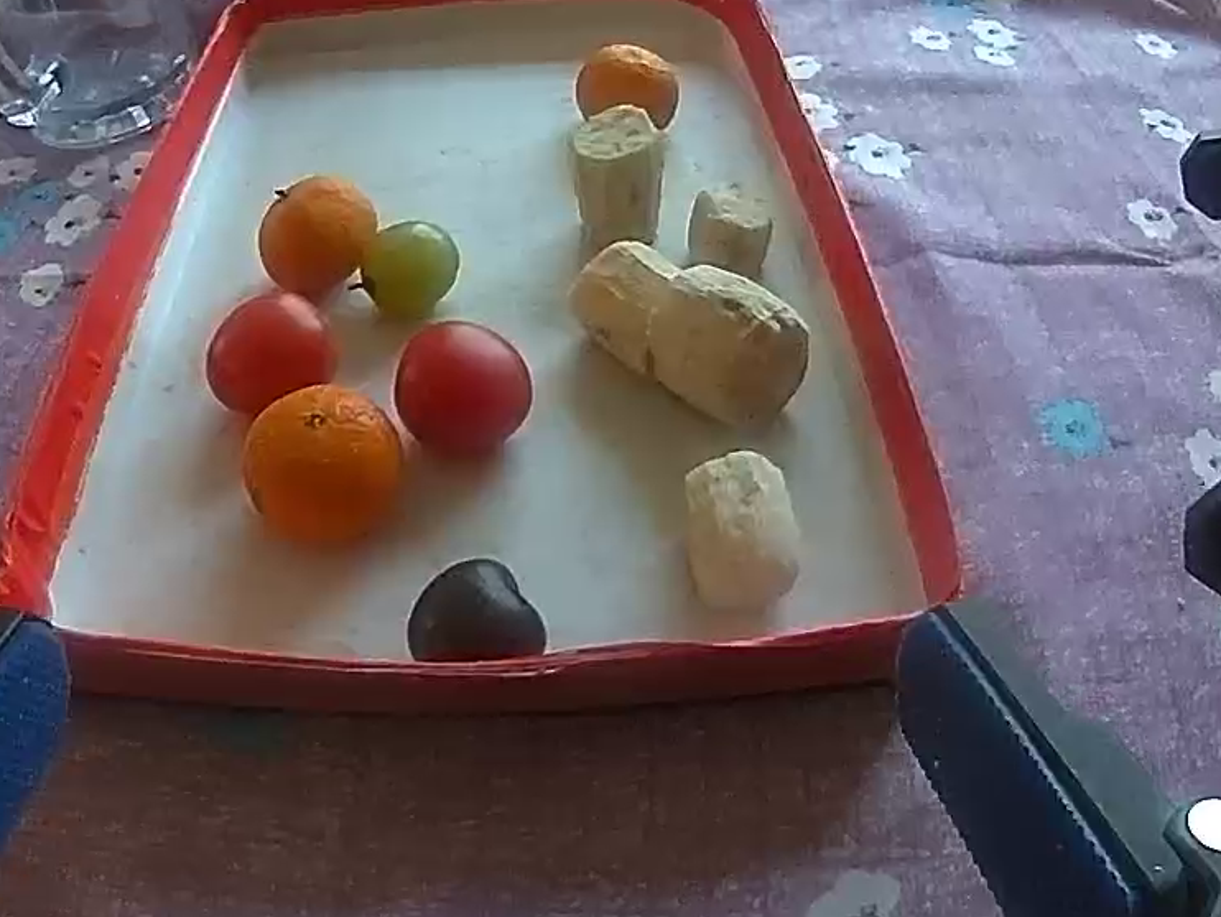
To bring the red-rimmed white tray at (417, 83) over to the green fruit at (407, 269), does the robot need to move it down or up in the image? down
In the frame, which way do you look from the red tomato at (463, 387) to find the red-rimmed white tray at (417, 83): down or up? up
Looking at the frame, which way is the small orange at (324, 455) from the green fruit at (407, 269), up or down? down
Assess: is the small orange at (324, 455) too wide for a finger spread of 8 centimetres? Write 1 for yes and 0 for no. 0
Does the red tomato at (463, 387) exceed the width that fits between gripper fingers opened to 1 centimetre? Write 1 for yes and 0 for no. 1
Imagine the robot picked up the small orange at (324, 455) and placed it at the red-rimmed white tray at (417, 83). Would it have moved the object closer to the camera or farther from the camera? farther
